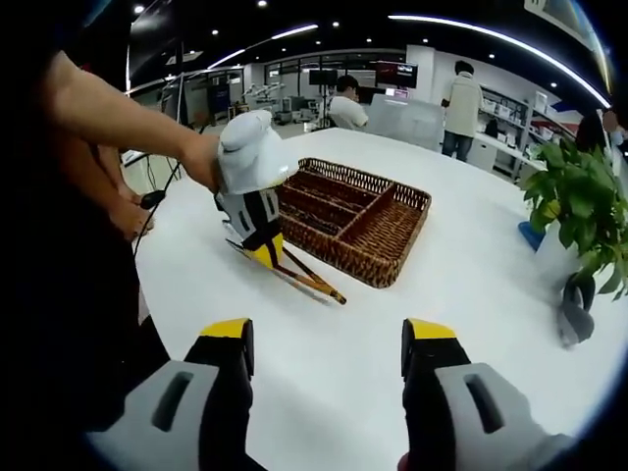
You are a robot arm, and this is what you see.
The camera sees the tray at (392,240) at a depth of 14.3 inches.
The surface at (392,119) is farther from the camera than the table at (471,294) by 28.9 inches.
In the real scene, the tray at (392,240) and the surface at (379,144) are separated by 27.2 inches, point to point.
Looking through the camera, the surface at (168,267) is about 11.8 inches away.
